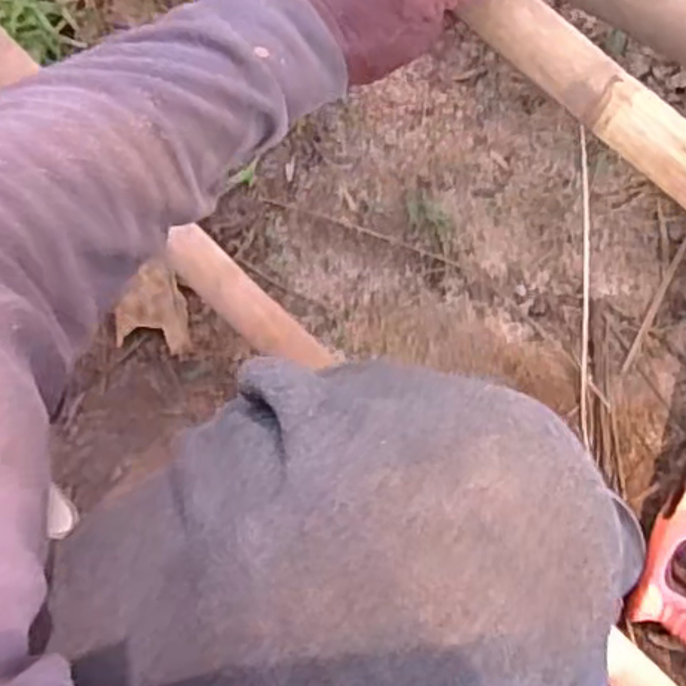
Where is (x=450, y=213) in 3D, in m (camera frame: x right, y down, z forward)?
(0.080, -0.095, 0.618)

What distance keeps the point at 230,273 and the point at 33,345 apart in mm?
269

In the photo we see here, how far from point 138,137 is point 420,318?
31.3cm

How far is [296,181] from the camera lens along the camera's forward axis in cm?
63.1

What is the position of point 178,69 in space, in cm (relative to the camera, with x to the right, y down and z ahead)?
(-6.5, -11.5, 37.1)

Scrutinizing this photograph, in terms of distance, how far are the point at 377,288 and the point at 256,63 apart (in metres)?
0.263

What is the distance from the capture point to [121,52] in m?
0.371

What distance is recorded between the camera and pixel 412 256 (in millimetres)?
624

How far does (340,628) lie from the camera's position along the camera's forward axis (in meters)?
0.193

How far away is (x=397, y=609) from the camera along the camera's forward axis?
7.60 inches

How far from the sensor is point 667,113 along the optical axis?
0.388m

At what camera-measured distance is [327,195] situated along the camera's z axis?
2.065 feet

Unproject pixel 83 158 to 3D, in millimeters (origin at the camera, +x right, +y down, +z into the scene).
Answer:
(-90, -68, 329)

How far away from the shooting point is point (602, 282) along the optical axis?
0.609 meters

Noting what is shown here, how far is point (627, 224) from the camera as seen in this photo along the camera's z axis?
60.0 cm
